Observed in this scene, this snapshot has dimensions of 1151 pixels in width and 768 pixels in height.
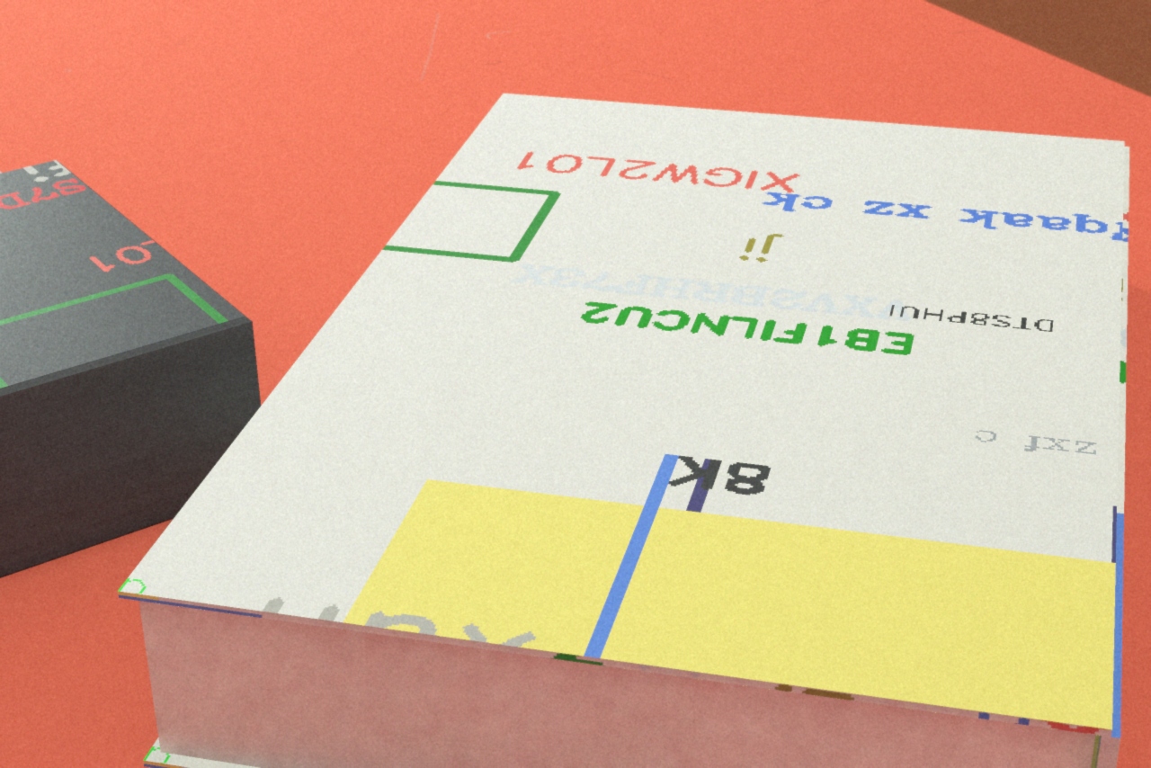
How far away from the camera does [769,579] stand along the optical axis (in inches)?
9.49

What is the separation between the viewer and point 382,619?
235 mm

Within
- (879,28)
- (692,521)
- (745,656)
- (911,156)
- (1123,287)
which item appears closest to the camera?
(745,656)

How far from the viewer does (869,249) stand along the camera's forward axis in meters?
0.322

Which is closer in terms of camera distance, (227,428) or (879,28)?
(227,428)

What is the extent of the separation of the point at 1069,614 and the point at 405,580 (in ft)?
0.259

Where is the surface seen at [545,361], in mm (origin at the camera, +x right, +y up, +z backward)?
(-4, 3, -290)

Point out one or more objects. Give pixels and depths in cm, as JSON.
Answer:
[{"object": "book", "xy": [682, 465], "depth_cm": 26.4}]

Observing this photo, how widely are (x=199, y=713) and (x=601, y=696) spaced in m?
0.053

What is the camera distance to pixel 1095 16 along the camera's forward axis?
8.766ft

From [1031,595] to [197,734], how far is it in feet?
0.343

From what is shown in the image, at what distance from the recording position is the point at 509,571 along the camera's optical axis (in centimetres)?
24.3

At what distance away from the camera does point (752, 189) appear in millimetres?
344

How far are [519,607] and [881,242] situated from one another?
4.54 inches

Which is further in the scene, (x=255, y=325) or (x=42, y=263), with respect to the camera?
(x=255, y=325)

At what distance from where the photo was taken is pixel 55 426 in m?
0.284

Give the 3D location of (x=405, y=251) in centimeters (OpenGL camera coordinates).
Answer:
(-2.7, 2.1, -32.4)

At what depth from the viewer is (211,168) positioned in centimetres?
42.4
